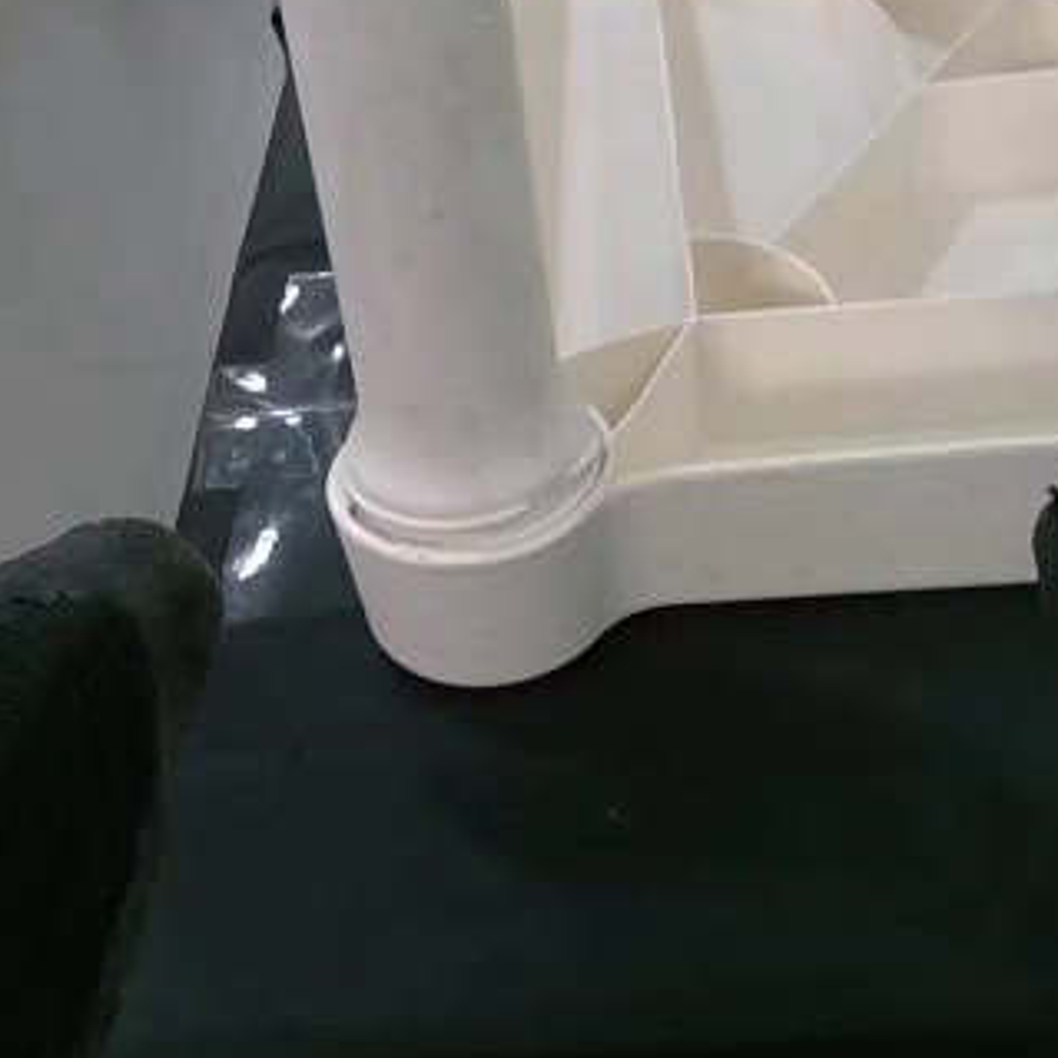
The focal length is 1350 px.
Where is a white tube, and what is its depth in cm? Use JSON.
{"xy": [475, 446], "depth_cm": 22.0}
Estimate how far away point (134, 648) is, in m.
0.083
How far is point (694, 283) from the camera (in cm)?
28.5
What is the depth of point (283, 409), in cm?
31.6
